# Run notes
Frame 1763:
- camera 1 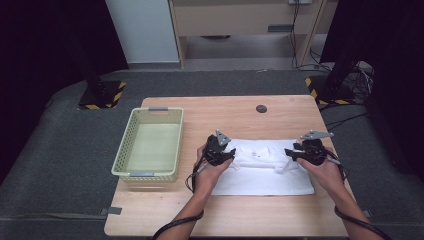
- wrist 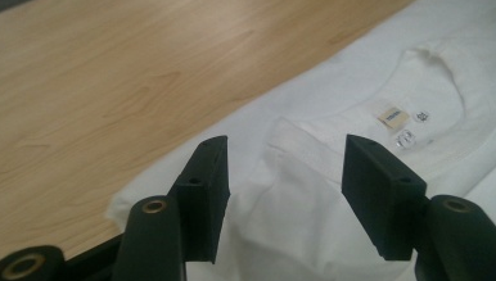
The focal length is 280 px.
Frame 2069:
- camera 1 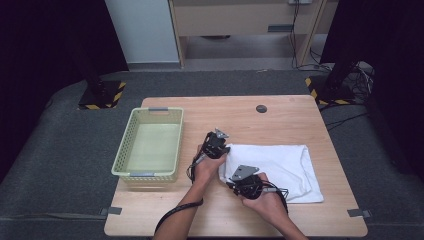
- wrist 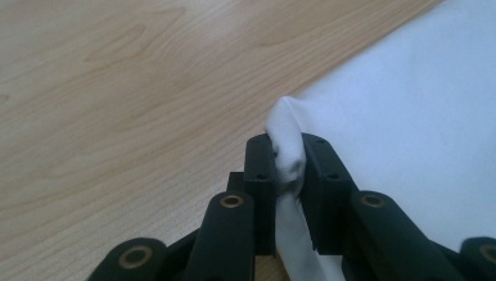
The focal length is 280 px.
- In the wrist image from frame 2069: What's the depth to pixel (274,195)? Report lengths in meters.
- 0.078 m
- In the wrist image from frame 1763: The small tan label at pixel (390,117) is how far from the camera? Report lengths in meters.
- 0.175 m
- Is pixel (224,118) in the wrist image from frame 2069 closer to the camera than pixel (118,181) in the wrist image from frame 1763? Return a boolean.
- True
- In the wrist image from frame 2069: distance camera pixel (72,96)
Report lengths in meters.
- 0.136 m
